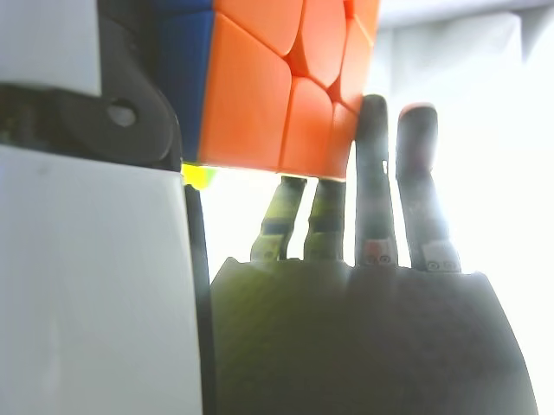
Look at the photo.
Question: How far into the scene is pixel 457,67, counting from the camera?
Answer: I'd estimate 0.305 metres.

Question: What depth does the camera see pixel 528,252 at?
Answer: 0.288 metres or so.

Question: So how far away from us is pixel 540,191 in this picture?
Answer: 0.280 metres or so.

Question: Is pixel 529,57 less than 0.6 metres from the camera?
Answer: yes

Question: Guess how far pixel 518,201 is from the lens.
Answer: I'd estimate 0.292 metres.

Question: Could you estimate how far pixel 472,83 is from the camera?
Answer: The camera is 0.300 metres from pixel 472,83.

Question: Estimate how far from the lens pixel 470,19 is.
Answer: Somewhere near 0.292 metres.

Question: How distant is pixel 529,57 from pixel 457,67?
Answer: Approximately 0.068 metres.

